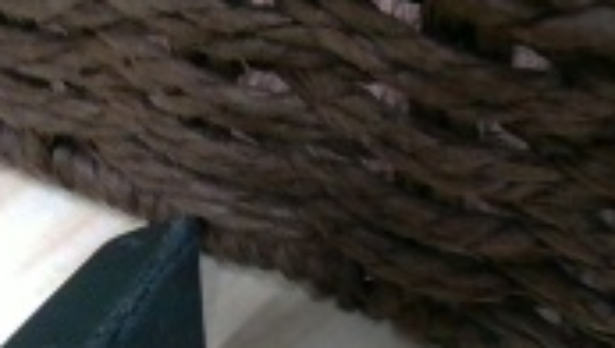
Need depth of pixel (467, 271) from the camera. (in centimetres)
Roughly 8.3 cm.
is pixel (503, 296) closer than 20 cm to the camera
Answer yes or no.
Yes.
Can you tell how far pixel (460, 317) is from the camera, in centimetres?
Roughly 9.6 cm.
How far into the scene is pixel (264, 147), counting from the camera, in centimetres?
Roughly 8.5 cm.
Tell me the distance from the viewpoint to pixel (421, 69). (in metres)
Roughly 0.067 m.
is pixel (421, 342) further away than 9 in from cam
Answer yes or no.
No.
